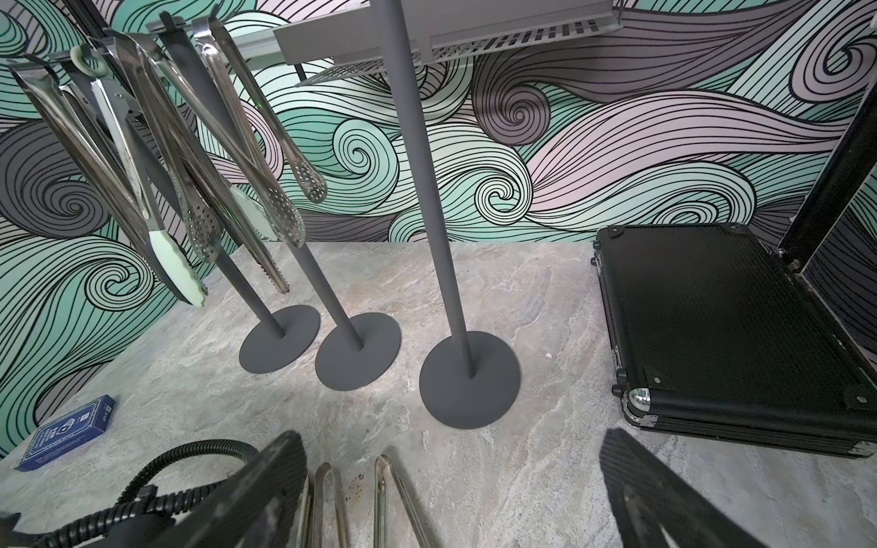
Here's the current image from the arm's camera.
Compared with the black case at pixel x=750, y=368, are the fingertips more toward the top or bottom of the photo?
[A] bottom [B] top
[A]
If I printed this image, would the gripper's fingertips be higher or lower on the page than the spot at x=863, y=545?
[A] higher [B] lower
[A]
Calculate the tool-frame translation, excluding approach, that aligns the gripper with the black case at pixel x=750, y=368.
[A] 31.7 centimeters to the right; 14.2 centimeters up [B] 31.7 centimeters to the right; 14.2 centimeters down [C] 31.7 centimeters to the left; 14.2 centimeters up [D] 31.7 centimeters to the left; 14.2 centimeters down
[B]
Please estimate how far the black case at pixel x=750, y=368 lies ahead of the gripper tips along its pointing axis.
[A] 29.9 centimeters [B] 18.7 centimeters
[B]
